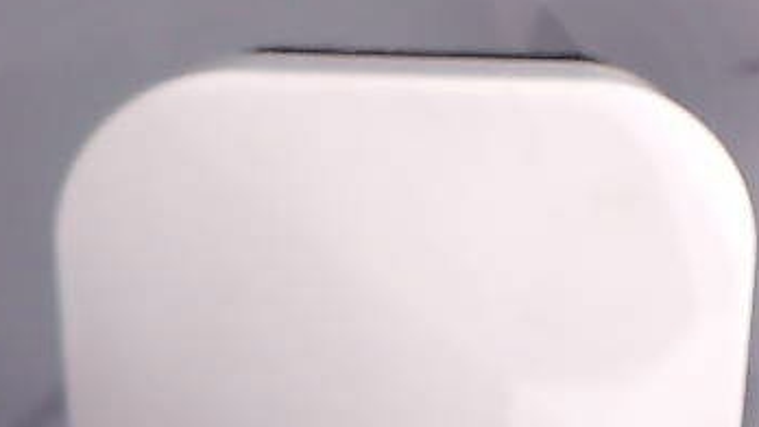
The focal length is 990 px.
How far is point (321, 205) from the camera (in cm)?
8.6
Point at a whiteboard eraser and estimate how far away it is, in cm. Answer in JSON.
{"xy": [411, 382], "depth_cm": 9.0}
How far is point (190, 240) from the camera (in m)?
0.086
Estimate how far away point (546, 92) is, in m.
0.086
